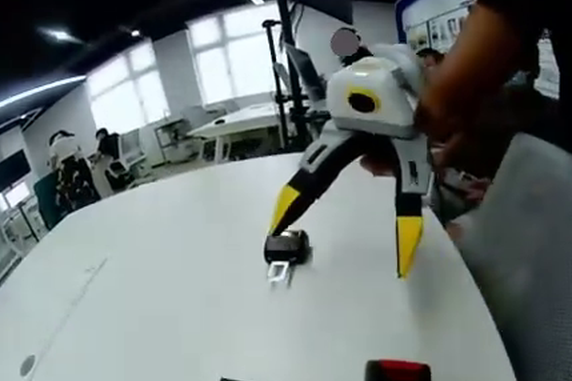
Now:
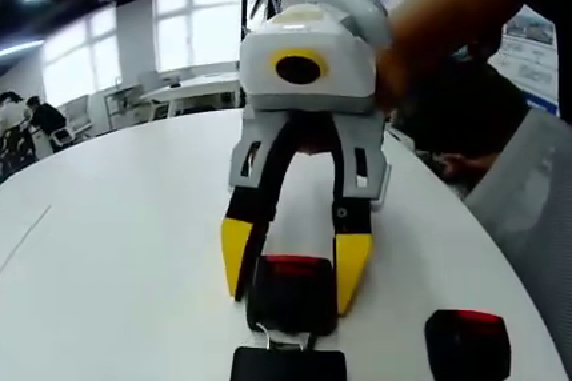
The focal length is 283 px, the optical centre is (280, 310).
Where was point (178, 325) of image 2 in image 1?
[199, 363]
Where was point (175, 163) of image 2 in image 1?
[211, 222]
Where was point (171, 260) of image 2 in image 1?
[200, 314]
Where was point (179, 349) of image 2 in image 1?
[198, 379]
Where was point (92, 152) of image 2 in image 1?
[144, 202]
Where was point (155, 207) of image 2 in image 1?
[192, 267]
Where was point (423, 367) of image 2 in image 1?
out of view
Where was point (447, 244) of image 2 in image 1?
[423, 292]
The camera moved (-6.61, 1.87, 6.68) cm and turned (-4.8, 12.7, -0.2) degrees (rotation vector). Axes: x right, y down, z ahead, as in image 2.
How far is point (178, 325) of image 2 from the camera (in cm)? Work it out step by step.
In image 1: (199, 363)
Lens distortion: small
Without the rotation = (199, 363) rotated by (4.8, -12.7, 0.2) degrees = (127, 342)
Parallax in x = 127 - 178 = -51 px
Pixels from centre = 127 - 280 = -153 px
Depth = (focal length * move right - pixels from centre * move ahead) / parallax = (283 * (-6.61) - (-153) * 6.68) / (-51) = (-1870.63 - (-1022.04)) / (-51) = -848.59 / (-51) = 16.6 cm
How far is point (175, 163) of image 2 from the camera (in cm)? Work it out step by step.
In image 1: (211, 222)
Lens distortion: too large to triangulate
Depth by eye ~ 33.8 cm
